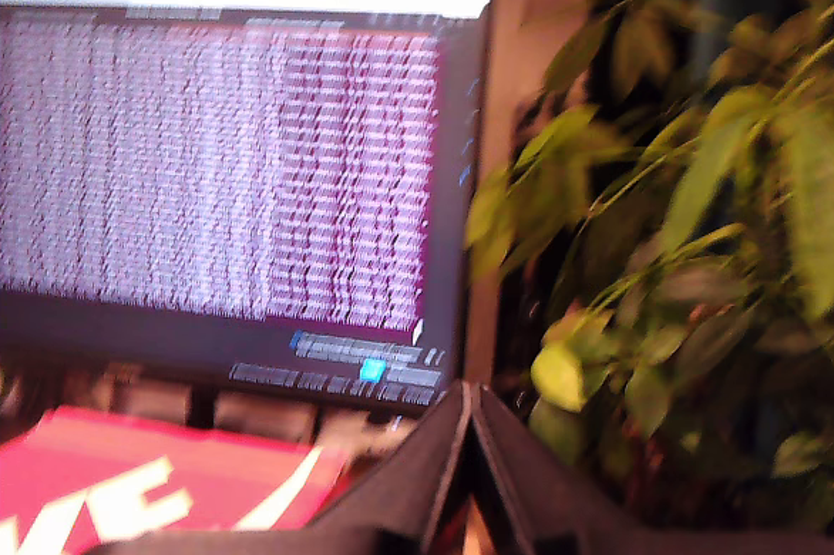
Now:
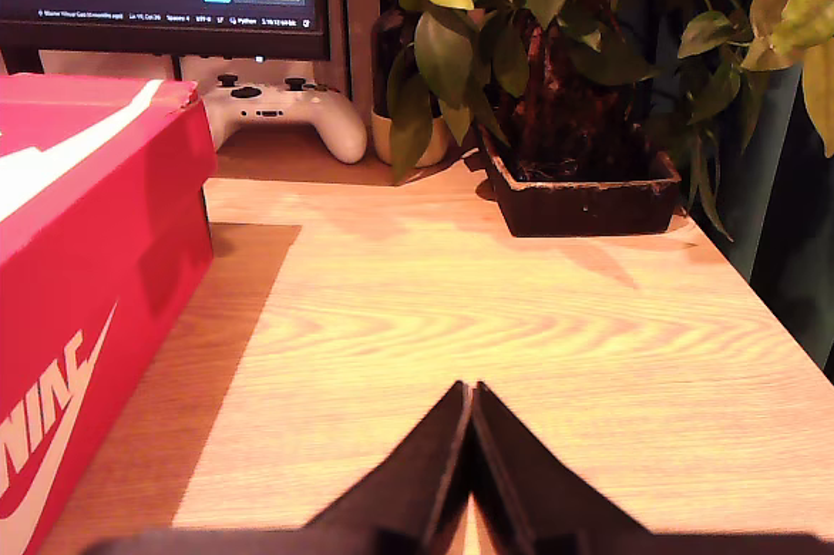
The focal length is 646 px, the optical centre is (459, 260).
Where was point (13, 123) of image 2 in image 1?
[200, 499]
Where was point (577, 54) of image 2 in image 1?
[677, 450]
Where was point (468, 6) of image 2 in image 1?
[576, 409]
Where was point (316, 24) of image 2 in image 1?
hidden
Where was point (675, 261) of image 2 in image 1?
out of view
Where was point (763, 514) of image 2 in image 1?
out of view
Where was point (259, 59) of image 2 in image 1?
[395, 425]
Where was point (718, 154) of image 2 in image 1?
hidden
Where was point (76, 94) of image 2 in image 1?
[249, 468]
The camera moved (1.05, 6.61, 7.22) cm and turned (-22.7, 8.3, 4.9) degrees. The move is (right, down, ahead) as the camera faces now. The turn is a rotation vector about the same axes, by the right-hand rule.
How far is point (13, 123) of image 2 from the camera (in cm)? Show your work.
Match in image 1: (200, 499)
Lens distortion: small
With the camera's turn undone = (200, 499) rotated by (22.7, -8.3, -4.9) degrees = (118, 264)
Shift in y = 264 - 123 = 141 px
Pixels from centre = 264 - 260 = 4 px
Depth = (focal length * move down - pixels from centre * move ahead) / shift = (646 * 6.61 - 4 * 7.22) / 141 = (4270.06 - 28.88) / 141 = 4241.18 / 141 = 30.1 cm
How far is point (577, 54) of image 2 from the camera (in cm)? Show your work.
Match in image 1: (677, 450)
Lens distortion: small
With the camera's turn undone = (677, 450) rotated by (22.7, -8.3, -4.9) degrees = (575, 172)
Shift in y = 172 - 54 = 118 px
Pixels from centre = 172 - 260 = -88 px
Depth = (focal length * move down - pixels from centre * move ahead) / shift = (646 * 6.61 - (-88) * 7.22) / 118 = (4270.06 - (-635.36)) / 118 = 4905.42 / 118 = 41.6 cm
